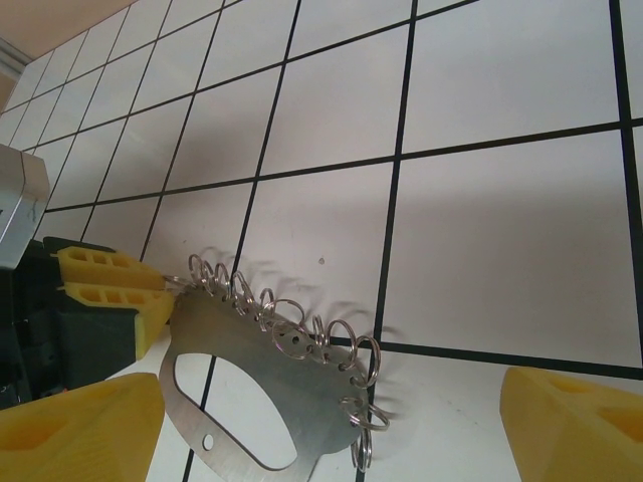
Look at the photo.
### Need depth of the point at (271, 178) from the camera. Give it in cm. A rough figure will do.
26 centimeters.

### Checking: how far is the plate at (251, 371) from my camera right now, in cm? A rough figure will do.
21 centimeters.

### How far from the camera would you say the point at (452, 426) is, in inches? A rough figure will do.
6 inches.

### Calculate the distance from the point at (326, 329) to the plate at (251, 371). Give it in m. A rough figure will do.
0.05 meters.

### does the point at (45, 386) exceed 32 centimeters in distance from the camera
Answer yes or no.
No.

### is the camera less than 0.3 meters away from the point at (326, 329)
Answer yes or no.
Yes.

